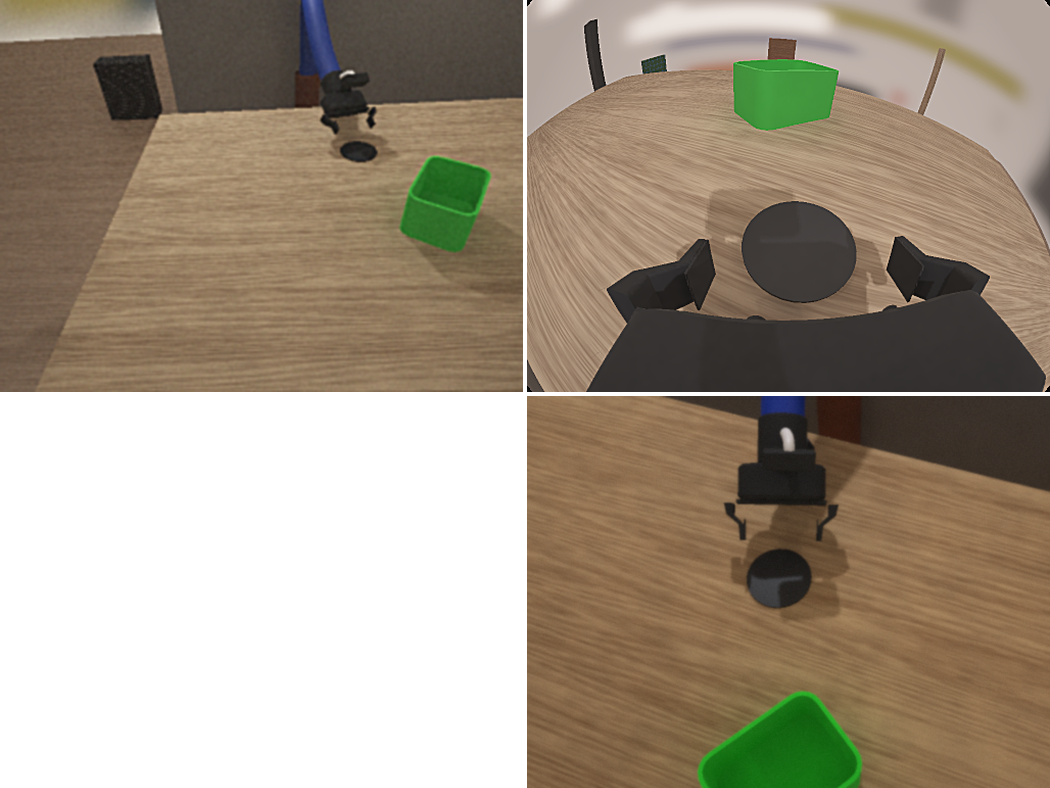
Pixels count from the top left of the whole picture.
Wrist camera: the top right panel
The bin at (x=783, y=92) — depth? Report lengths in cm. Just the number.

25.3

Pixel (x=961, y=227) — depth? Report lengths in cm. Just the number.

18.5

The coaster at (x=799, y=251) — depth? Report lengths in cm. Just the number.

14.8

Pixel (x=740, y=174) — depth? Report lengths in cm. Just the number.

21.0

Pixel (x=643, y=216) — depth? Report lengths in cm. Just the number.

15.7

